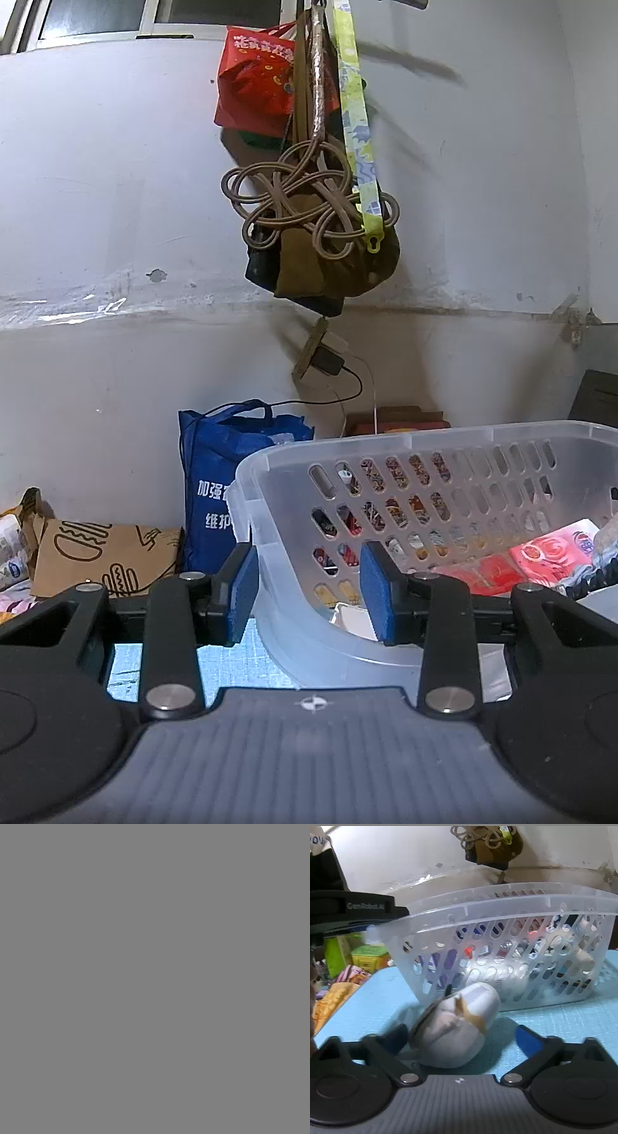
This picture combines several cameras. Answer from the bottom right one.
depth from camera for the blue mat at <595, 1027> Answer: 14.8 cm
What's the as-the-crow-flies distance from point <438, 956> to the blurred grey-white pouch at <457, 1027>? Answer: 7.6 cm
The blurred grey-white pouch at <457, 1027> is how far from the camera? Answer: 11.4 cm
In this photo, does point <542, 1009> lie less than 40 cm from the point the shot was taken from? Answer: yes
How far is point <600, 1017> from where the picture was taken? Answer: 15.8 cm
Find the depth of point <438, 956>. Answer: 16.5 cm
From this vantage point, how far off is point <580, 905>? Answer: 11.3 cm
Less than 10 cm between the lens and point <593, 1006>? Answer: no
